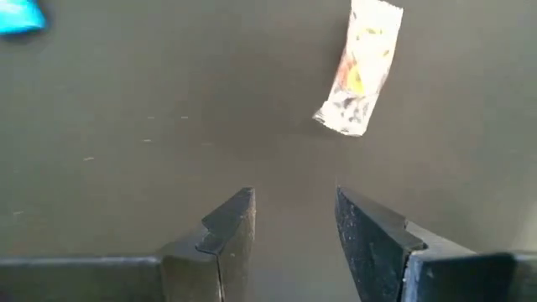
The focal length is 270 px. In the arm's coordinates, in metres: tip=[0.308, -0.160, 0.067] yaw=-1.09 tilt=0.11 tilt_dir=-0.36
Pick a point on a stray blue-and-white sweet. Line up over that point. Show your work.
Stray blue-and-white sweet: pixel (21, 15)
Going straight down, the gripper lands at: (280, 147)
Offset right in the picture ≈ -0.129 m
Offset up in the picture ≈ 0.074 m
Picture right, in the arm's axes = (cos(yaw), sin(yaw)) = (cos(-1.09), sin(-1.09)) = (0.462, -0.887)
Picture up, in the arm's axes = (-sin(yaw), cos(yaw)) = (0.887, 0.462)
Move = offset right * picture right + offset up * picture up = -0.129 * (0.462, -0.887) + 0.074 * (0.887, 0.462) = (0.006, 0.149) m
Goal = tip + move = (0.308, -0.160) + (0.006, 0.149) = (0.314, -0.011) m
Length of the move = sqrt(0.006^2 + 0.149^2) = 0.149 m
Lined up already (within 0.02 m)? 0.149 >= 0.02, so no
